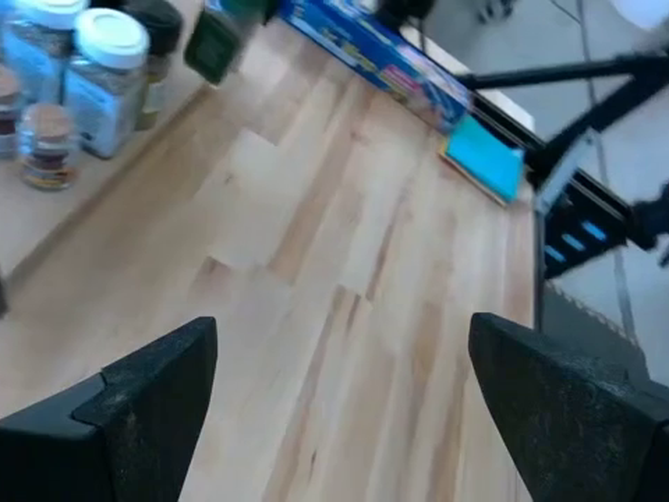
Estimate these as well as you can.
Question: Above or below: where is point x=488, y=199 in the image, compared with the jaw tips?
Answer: Above.

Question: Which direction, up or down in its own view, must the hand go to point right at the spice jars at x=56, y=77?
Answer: Up.

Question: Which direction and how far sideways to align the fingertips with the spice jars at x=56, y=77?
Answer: 18.7 centimeters to the left.

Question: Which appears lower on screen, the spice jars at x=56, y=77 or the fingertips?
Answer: The fingertips.

